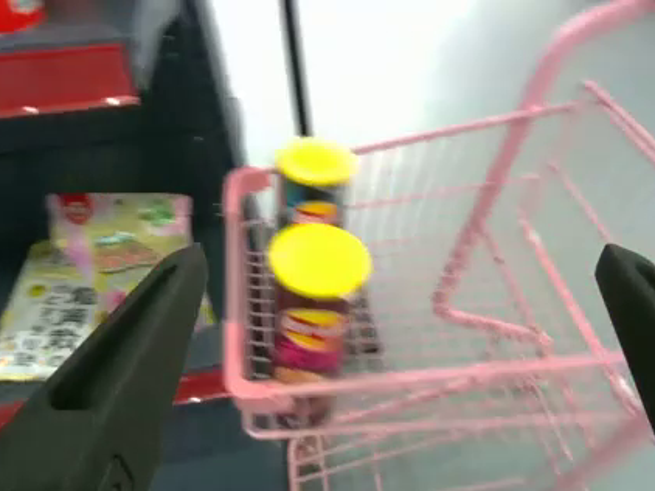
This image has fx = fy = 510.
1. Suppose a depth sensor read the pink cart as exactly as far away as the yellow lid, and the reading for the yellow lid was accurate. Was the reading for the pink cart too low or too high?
too low
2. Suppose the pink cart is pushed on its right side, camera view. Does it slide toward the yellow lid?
yes
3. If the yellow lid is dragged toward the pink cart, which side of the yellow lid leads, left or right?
right
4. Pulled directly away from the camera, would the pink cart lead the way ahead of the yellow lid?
yes
